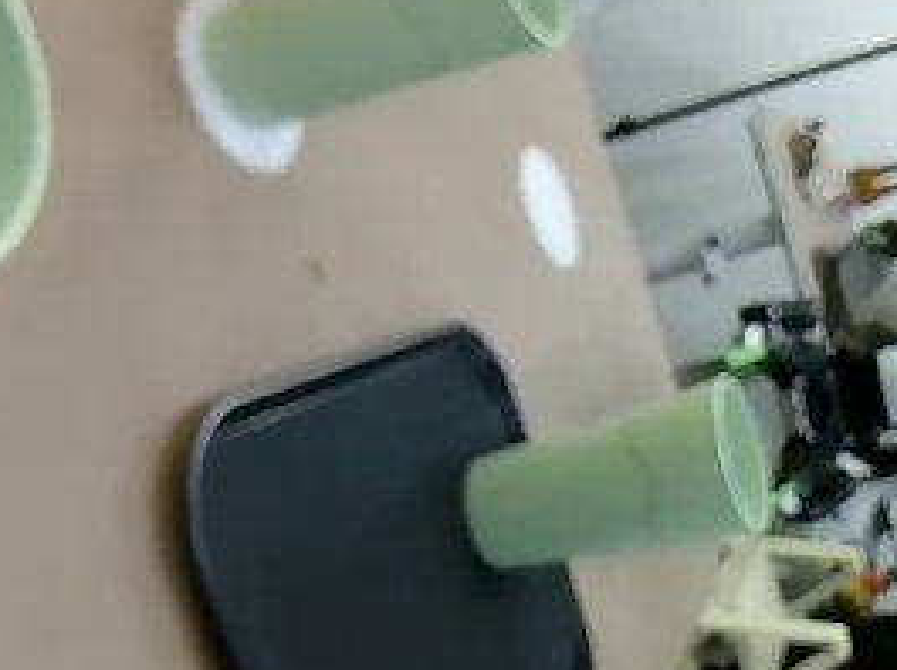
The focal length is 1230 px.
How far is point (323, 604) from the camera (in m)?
0.552
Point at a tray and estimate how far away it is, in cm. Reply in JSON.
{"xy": [353, 593], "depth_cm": 57.7}
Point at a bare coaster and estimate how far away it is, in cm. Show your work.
Pixel: (546, 204)
Endpoints: (525, 147), (573, 266)
Apparent size = sqrt((573 - 525)**2 + (266 - 147)**2) = 128 px
Real size ~ 10.2 cm
Distance from the camera = focal length * real size / apparent size = 1230 * 10.2 / 128 = 98.0 cm
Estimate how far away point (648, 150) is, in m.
2.836
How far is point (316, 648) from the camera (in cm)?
53.7
